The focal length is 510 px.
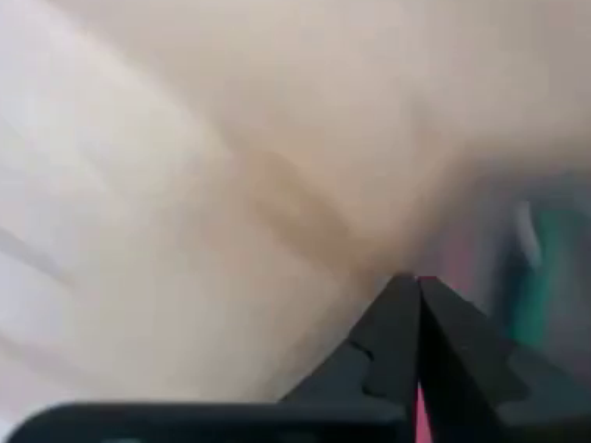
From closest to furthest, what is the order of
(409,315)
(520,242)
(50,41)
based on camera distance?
(409,315) < (50,41) < (520,242)

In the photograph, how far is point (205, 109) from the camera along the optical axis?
166 mm

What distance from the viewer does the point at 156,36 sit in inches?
6.32

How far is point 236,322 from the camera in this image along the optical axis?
18.4 cm

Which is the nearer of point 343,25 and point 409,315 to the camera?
point 409,315

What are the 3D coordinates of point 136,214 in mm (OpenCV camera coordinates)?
(-51, -2, 174)

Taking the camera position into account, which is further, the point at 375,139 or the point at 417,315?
the point at 375,139

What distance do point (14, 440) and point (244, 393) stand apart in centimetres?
16.0

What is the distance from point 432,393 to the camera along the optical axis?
0.081m

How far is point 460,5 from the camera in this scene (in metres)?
0.161

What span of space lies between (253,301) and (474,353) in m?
0.125

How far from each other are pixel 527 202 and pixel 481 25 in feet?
0.217

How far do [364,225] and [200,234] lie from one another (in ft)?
0.184

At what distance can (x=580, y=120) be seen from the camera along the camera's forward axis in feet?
0.563

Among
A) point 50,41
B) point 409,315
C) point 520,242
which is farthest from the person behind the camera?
point 520,242

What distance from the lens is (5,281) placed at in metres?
0.177

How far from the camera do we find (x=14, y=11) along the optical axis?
158mm

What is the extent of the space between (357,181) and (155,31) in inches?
3.12

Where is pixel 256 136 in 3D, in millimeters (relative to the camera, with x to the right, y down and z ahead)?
(-12, -28, 169)

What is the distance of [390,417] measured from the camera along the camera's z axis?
3.5cm

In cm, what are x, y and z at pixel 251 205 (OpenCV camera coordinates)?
(-1.4, -0.6, 17.4)
